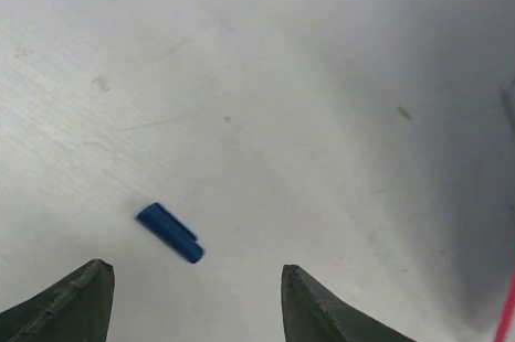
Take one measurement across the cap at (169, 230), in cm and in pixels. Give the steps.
True span ≈ 4.4 cm
Edges: (144, 208), (201, 259)
Span in the image = sqrt((201 - 144)^2 + (259 - 208)^2) = 76 px
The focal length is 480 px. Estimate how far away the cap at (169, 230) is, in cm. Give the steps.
Distance from the camera = focal length * true span / span in the image = 480 * 4.4 / 76 = 27.8 cm
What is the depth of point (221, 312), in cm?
28.2
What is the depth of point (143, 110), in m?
0.257
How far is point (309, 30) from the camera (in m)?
0.286
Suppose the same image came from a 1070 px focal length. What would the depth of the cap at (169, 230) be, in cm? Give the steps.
Distance from the camera = focal length * true span / span in the image = 1070 * 4.4 / 76 = 61.9 cm
